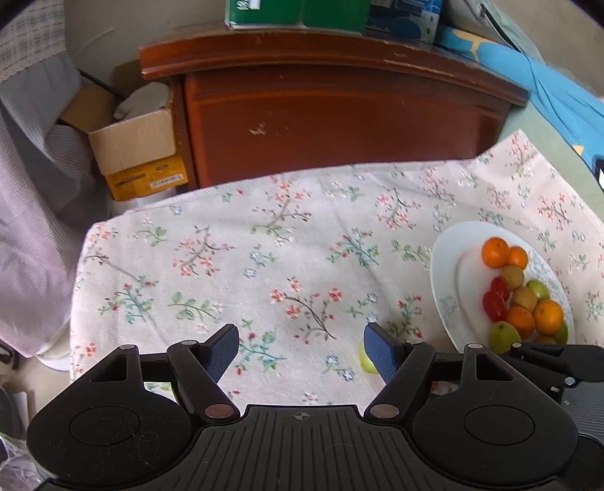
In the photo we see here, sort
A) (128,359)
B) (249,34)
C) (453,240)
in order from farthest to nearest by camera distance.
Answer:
(453,240), (249,34), (128,359)

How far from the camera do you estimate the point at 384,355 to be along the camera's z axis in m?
0.12

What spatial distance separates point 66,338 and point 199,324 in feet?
1.19

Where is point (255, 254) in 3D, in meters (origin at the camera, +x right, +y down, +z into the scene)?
(-0.041, -0.005, 0.240)

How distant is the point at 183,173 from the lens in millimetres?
389

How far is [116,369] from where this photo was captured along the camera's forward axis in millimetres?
75

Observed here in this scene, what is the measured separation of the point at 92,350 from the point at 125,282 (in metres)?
0.07

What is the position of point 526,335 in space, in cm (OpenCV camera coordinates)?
(19.4, 6.4, 18.1)

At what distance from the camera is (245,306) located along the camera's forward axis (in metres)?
0.21

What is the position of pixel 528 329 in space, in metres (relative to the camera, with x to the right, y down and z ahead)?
(0.196, 0.060, 0.182)

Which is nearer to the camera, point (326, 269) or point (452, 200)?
point (326, 269)

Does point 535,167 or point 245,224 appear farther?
point 535,167

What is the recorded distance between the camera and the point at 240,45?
0.16 meters

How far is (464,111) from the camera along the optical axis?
28.3cm

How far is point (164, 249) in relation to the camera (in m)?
0.23

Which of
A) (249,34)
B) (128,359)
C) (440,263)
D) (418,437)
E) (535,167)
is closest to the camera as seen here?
(418,437)

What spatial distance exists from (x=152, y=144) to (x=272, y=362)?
0.32m

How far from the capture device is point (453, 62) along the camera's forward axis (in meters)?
0.21

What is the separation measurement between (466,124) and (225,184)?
322 mm

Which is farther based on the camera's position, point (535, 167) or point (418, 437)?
point (535, 167)

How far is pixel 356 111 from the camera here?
25.3 cm

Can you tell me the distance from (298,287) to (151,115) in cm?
29.4

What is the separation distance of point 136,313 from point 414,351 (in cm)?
19.9
